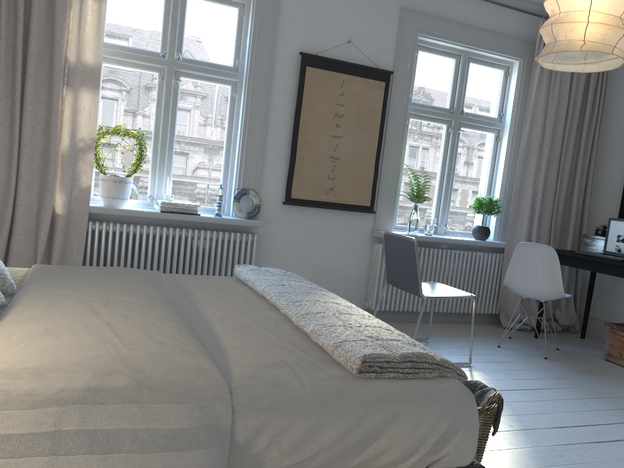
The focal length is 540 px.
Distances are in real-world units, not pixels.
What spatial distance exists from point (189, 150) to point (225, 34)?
89 cm

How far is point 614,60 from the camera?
2.06 m

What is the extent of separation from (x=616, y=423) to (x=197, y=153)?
314 cm

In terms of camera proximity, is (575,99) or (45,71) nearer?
(45,71)

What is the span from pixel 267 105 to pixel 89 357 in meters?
3.01

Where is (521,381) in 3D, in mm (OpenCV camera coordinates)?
(1282, 844, 3309)

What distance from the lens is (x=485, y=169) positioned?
492 cm

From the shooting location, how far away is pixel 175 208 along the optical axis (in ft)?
12.2

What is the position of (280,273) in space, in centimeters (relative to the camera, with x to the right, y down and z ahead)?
(-15, 14, 263)

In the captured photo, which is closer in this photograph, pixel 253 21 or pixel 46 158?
pixel 46 158

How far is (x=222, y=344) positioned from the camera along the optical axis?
61.3 inches

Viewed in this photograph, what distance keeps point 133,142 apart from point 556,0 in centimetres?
286

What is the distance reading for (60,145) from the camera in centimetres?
337

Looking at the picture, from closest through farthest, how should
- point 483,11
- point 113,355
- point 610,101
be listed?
point 113,355
point 483,11
point 610,101

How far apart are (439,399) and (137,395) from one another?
76 cm

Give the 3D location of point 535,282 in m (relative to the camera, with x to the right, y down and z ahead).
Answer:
(1.63, 0.28, 3.93)

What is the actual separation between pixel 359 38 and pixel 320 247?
1.65 meters

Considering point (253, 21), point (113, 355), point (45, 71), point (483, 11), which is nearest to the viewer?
point (113, 355)

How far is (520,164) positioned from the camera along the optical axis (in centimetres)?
462

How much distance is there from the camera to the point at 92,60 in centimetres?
334

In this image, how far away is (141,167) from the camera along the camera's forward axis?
3.87 metres

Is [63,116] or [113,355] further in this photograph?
[63,116]

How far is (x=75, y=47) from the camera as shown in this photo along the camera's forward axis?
129 inches
